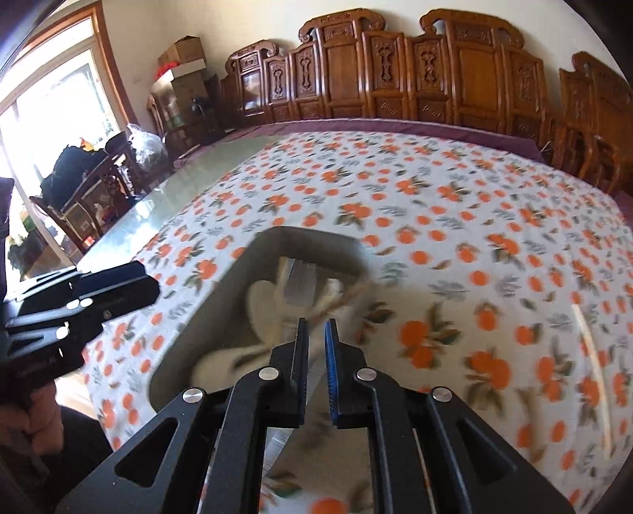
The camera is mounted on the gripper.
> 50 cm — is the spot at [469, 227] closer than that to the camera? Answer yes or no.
Yes.
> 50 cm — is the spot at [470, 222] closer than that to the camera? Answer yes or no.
Yes.
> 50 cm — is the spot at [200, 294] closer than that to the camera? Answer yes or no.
Yes.
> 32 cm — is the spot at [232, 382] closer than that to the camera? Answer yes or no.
Yes.
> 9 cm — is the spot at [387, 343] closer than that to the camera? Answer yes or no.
No.
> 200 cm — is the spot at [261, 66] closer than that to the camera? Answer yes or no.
Yes.
